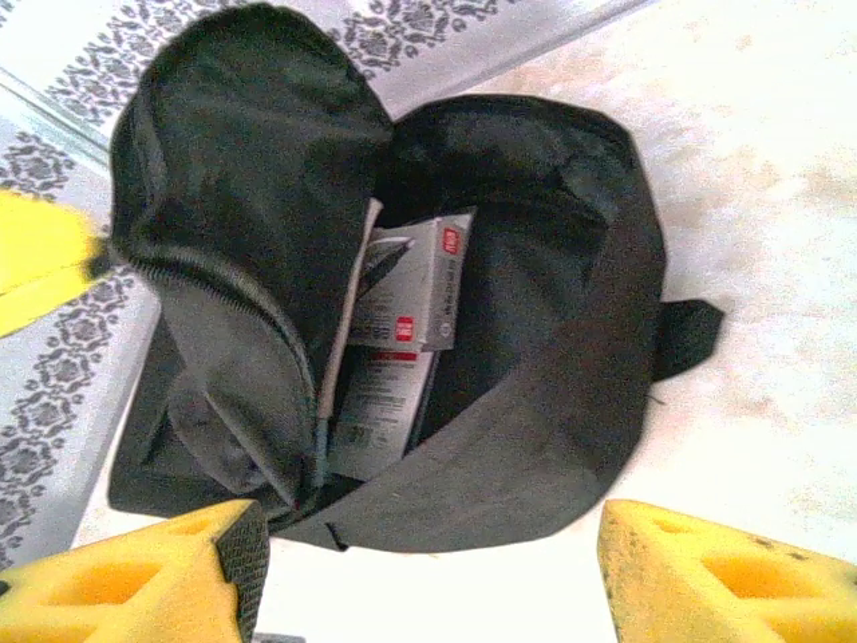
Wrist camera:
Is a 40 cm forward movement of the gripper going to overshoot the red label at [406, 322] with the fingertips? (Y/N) Y
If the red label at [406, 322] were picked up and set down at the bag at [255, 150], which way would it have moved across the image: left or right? Left
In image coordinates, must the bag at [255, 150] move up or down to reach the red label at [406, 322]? Down
